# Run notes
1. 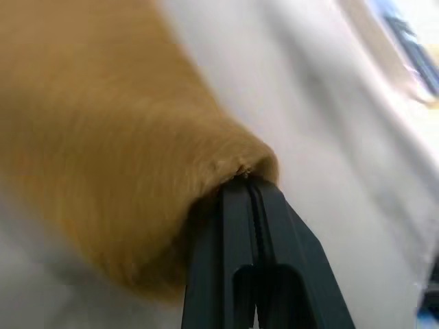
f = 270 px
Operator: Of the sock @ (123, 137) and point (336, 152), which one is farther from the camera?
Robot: point (336, 152)
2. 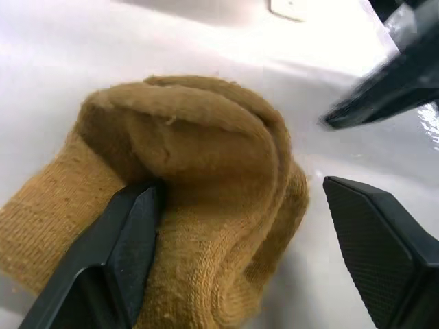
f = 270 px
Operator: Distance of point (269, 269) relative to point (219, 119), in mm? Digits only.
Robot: 52
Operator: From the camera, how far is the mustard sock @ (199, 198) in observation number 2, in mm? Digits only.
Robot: 89
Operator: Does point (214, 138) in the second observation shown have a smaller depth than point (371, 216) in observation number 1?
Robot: yes
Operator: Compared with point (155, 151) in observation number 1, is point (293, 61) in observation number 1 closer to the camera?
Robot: no
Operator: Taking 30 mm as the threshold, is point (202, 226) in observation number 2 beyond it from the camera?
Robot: yes
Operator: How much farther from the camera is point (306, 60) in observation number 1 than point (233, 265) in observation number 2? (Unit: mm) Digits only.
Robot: 155
